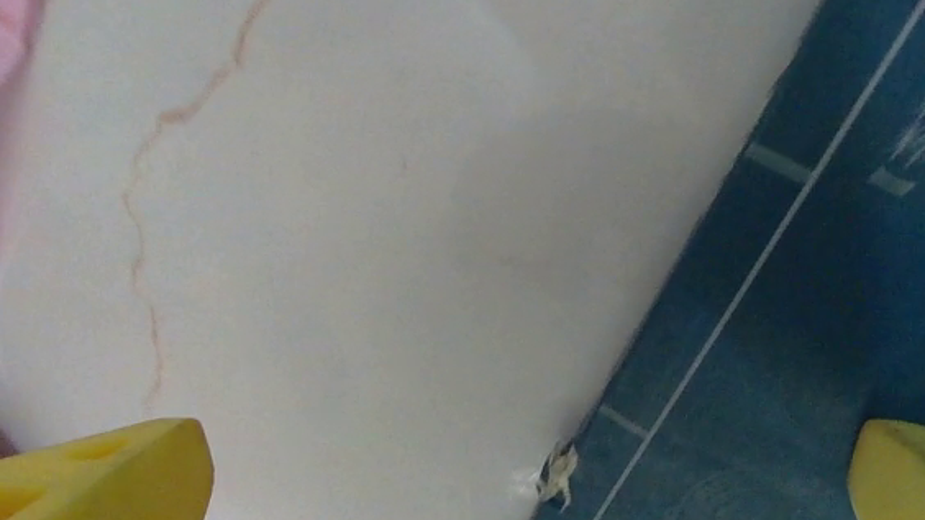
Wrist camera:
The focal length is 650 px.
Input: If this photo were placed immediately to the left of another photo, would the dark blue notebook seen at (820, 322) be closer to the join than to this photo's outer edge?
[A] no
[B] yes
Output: B
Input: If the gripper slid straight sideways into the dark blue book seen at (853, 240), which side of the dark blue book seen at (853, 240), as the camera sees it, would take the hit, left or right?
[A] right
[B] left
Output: B
